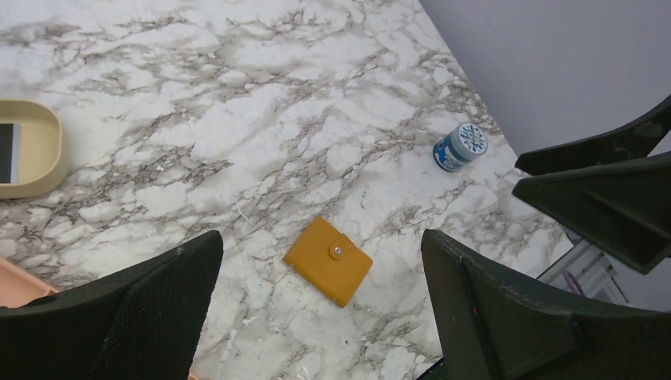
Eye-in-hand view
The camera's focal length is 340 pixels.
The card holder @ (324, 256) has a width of 0.104m.
